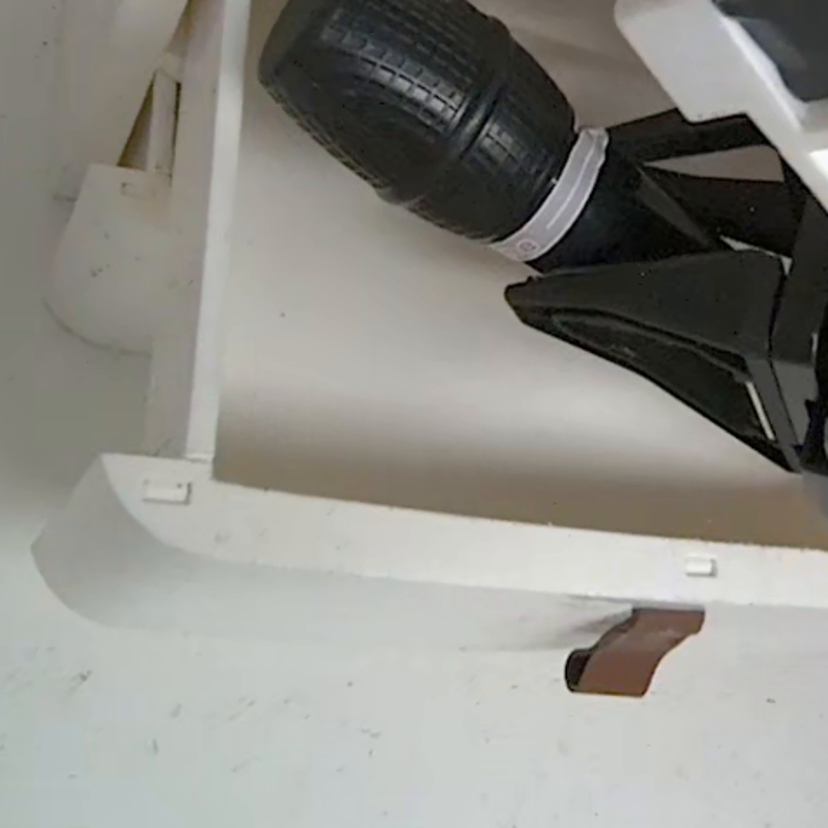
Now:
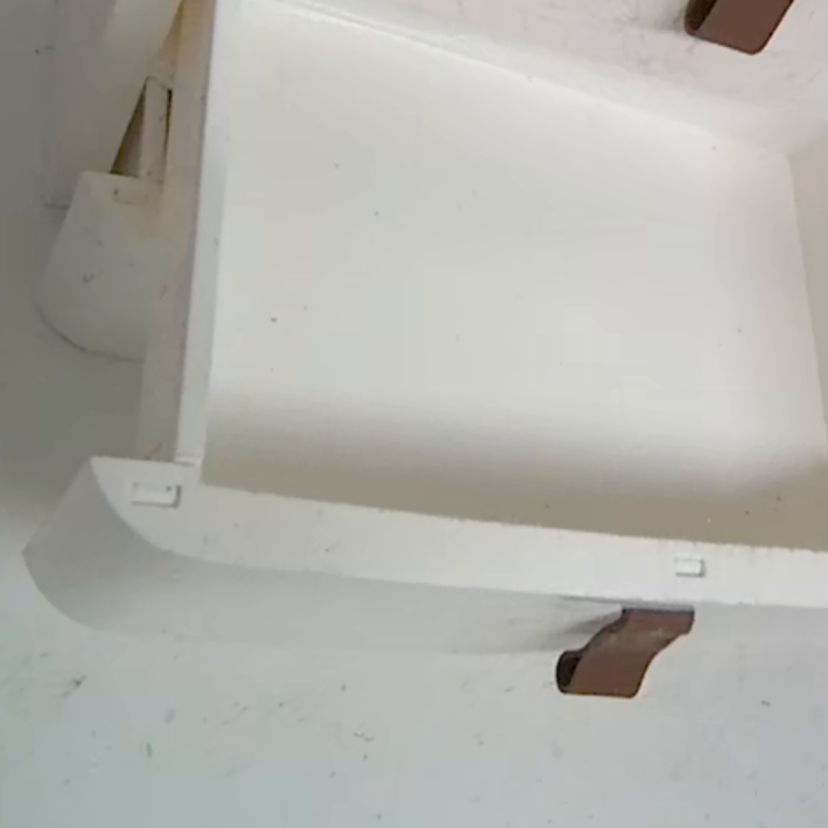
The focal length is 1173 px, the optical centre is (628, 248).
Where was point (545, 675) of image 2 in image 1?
[553, 673]
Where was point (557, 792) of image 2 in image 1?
[563, 789]
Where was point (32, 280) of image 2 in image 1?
[39, 273]
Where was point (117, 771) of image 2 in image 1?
[123, 766]
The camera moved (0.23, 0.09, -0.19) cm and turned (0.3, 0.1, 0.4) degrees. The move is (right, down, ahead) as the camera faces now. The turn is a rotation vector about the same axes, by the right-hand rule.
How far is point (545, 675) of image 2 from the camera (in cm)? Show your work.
In image 1: (553, 673)
Lens distortion: small, but non-square pixels can throw off triangulation
Depth: about 40.4 cm
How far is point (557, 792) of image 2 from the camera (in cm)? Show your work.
In image 1: (563, 789)
Lens distortion: small, but non-square pixels can throw off triangulation
Depth: about 38.9 cm
